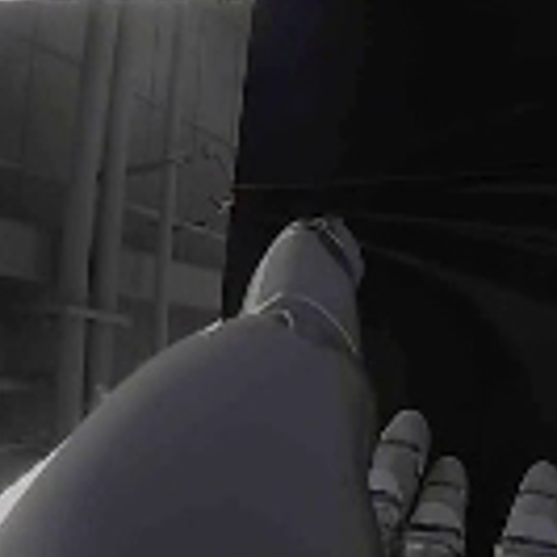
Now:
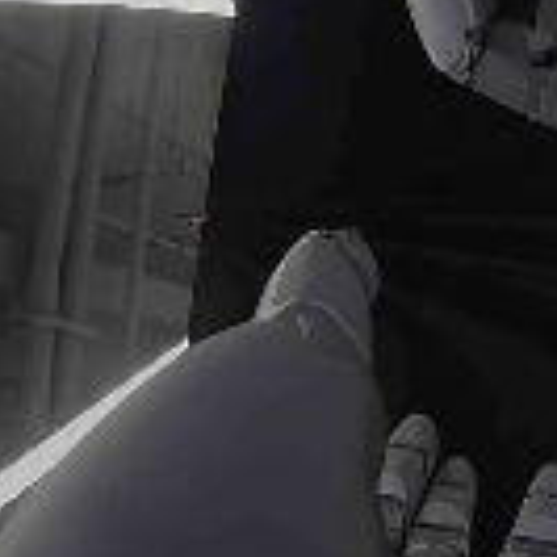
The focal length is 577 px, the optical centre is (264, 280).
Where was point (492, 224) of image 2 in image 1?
[523, 192]
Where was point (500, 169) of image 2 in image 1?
[529, 137]
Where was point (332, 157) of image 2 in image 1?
[360, 132]
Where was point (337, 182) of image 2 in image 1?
[365, 158]
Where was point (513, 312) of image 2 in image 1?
[547, 280]
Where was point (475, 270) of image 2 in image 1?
[507, 240]
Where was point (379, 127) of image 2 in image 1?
[405, 101]
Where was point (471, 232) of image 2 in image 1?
[502, 202]
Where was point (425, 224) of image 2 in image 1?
[455, 195]
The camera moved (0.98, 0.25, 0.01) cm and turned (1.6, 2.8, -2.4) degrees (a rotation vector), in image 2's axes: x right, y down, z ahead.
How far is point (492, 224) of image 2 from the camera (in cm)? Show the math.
Match in image 1: (523, 192)
Lens distortion: too large to triangulate
Depth ≈ 102.5 cm
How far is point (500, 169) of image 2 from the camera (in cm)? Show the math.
Match in image 1: (529, 137)
Lens distortion: too large to triangulate
Depth ≈ 106.9 cm
